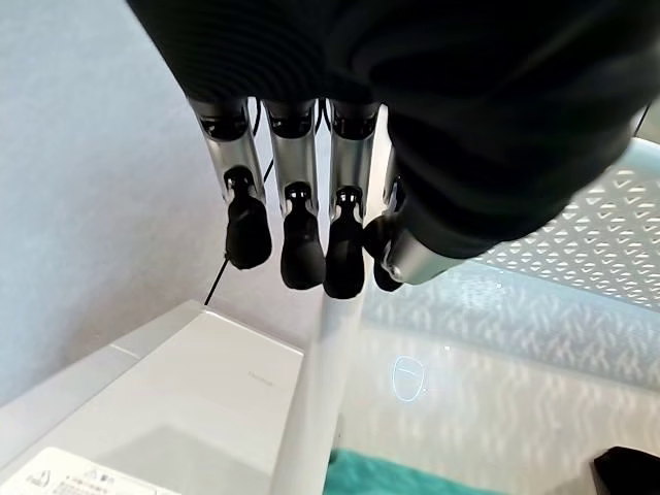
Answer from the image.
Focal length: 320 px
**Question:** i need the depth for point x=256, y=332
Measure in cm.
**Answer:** 57.2 cm

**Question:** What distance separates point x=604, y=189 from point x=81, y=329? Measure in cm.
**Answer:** 69.5 cm

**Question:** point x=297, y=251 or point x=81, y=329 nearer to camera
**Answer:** point x=297, y=251

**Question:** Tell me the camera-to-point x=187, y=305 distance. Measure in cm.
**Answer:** 53.1 cm

